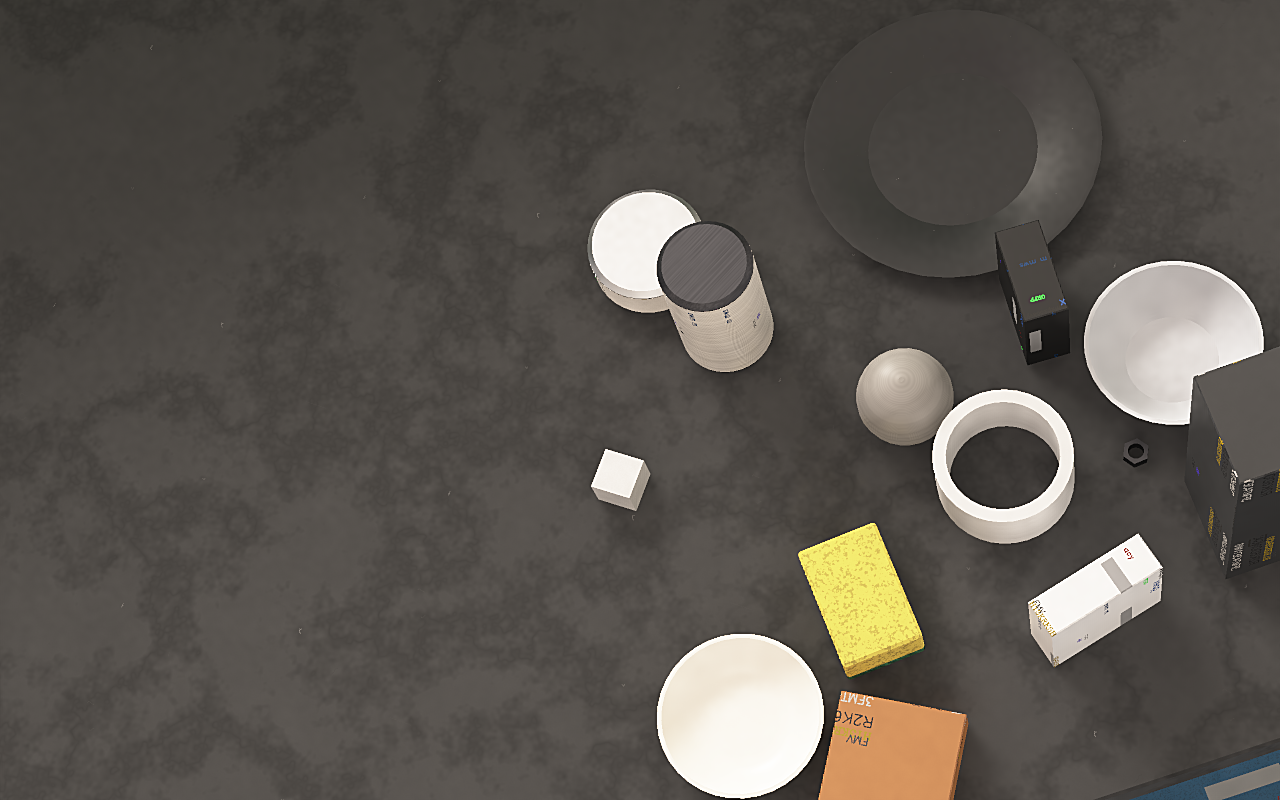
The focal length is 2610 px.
pixel (x=1269, y=312) to the can at pixel (x=715, y=296) straight line: 0.4 meters.
Euclidean distance the nut at pixel (x=1139, y=445) to the bowl at pixel (x=740, y=716): 0.3 meters.
pixel (x=1236, y=197) ↔ pixel (x=1069, y=208) distance: 0.1 meters.
depth reading for the can at pixel (x=715, y=296): 1.7 meters.
lens-to-bowl at pixel (x=740, y=716) distance: 1.8 meters.
straight-line distance pixel (x=1264, y=435) to pixel (x=814, y=183): 0.4 meters.
